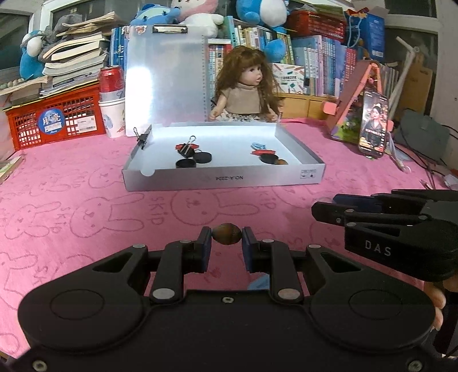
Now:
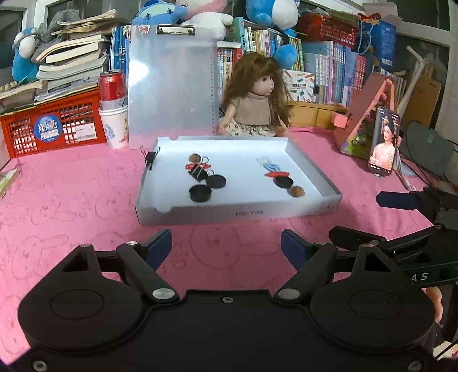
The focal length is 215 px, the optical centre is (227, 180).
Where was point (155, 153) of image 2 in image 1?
[147, 134]
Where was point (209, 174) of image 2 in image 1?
[196, 151]
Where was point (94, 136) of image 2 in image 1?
[95, 128]
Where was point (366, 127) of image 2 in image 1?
[356, 112]
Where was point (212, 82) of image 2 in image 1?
[203, 76]
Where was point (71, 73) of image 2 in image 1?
[74, 69]
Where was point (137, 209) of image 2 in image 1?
[124, 174]
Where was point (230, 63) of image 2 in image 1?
[221, 58]
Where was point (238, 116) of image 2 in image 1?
[229, 105]
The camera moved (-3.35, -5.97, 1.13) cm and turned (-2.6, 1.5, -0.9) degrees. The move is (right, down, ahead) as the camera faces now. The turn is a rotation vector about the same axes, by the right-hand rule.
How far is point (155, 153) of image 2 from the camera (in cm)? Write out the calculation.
In image 1: (147, 134)
Lens distortion: too large to triangulate
Depth ≈ 36.8 cm
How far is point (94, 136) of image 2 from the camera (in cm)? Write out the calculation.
In image 1: (95, 128)
Lens distortion: too large to triangulate
Depth ≈ 47.6 cm
